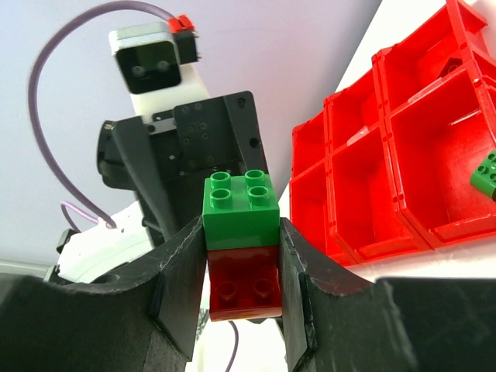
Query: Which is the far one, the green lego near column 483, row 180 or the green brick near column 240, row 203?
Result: the green lego
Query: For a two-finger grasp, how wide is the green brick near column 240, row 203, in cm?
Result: 3.1 cm
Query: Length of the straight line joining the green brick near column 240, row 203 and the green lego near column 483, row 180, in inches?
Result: 13.2 in
